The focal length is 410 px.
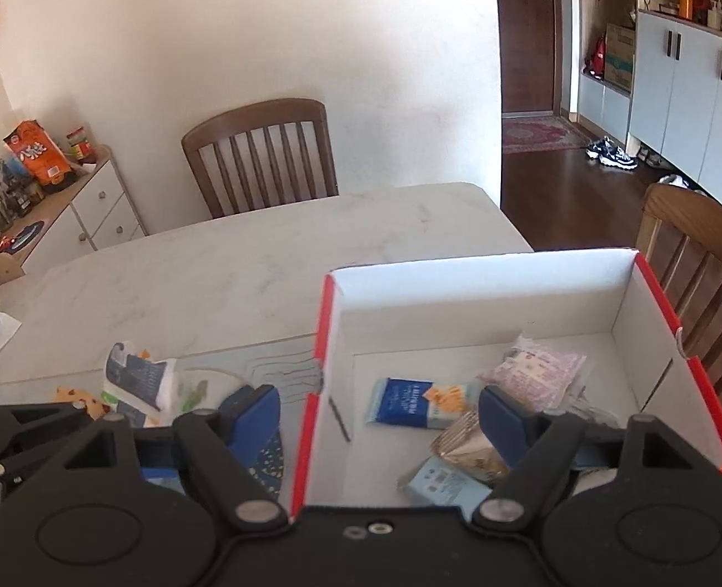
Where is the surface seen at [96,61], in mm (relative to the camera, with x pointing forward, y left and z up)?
(925, 817, 703)

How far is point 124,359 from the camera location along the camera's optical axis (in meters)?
0.365

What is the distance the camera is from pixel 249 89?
1087mm

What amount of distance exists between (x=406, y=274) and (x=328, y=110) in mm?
990

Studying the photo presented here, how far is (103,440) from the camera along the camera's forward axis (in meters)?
0.076

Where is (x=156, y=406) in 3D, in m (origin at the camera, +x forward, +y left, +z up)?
(0.353, 0.196, -0.107)

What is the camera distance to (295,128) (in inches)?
45.59

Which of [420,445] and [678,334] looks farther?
[420,445]

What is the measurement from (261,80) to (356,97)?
28.7 centimetres

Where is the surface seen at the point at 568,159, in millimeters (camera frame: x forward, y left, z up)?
(2178, -1236, 812)

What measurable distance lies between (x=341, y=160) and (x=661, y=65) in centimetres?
178.6

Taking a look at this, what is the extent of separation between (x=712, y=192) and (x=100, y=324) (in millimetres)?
2303

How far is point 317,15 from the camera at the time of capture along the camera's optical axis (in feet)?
3.146

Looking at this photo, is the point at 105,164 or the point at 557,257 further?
the point at 105,164

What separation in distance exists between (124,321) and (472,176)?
117.5cm

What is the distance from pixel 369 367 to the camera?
39.5 cm

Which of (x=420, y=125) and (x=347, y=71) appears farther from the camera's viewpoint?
(x=420, y=125)

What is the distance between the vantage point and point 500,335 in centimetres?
38.0

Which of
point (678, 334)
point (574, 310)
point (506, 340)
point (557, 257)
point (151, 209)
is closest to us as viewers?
point (678, 334)

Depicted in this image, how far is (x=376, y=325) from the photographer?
0.379 m

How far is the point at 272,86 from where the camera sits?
3.580 ft

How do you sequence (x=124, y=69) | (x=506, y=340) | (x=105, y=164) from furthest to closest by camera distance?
(x=105, y=164)
(x=124, y=69)
(x=506, y=340)

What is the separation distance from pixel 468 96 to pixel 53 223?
48.87 inches
